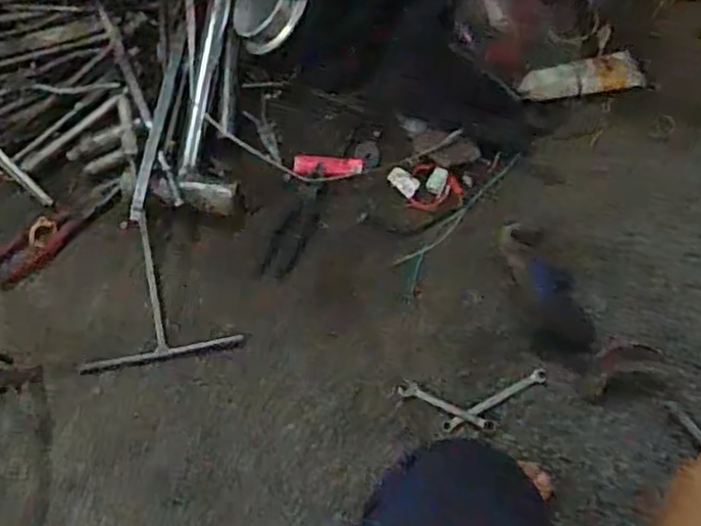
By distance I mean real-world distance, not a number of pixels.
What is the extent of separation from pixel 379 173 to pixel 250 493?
0.428 metres

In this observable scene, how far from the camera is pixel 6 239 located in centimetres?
87.9

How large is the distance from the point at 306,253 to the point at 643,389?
42.1 cm

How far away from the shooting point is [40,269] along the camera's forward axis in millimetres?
869

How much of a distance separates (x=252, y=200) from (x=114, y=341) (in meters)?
0.240

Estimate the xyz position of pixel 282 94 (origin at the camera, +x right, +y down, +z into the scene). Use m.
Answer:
(-0.093, -0.228, 0.941)

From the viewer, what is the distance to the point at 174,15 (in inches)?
35.97

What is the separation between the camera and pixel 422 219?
904 mm

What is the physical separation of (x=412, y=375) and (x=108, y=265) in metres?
0.396

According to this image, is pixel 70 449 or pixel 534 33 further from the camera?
pixel 534 33

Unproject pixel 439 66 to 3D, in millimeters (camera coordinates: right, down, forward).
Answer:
(115, -254, 907)

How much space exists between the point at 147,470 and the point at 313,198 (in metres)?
0.384

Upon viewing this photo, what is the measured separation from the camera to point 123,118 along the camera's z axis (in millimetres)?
880

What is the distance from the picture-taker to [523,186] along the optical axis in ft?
2.929

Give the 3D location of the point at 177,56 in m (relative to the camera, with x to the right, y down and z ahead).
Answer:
(-0.226, -0.269, 0.900)

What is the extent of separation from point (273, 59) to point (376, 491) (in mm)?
566

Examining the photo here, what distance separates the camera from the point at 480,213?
2.939 ft

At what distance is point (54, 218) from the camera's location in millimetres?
878

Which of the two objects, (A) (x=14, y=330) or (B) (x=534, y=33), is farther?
(B) (x=534, y=33)

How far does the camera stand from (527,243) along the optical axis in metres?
0.882
